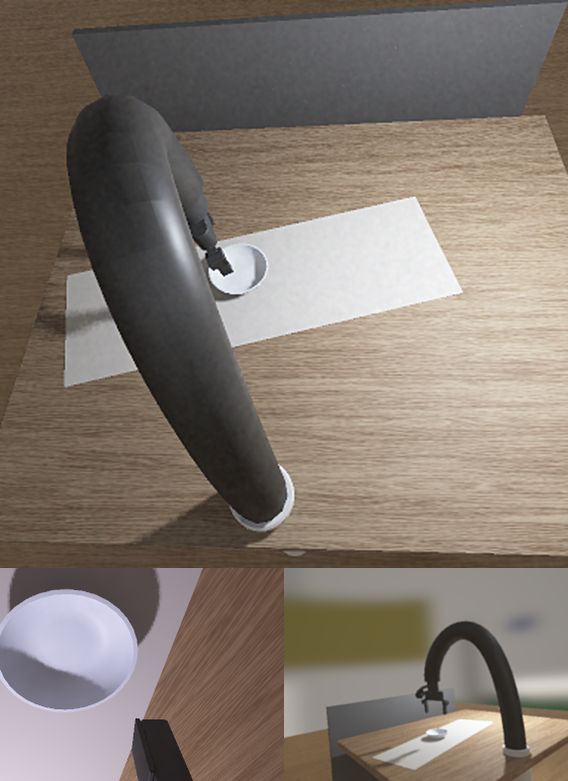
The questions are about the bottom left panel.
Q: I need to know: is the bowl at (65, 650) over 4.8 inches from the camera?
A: yes
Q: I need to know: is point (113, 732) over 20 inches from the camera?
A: no
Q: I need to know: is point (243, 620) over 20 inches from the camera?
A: no
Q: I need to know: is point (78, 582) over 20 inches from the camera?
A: no
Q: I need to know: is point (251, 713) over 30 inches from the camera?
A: no
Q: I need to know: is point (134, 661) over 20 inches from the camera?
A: no
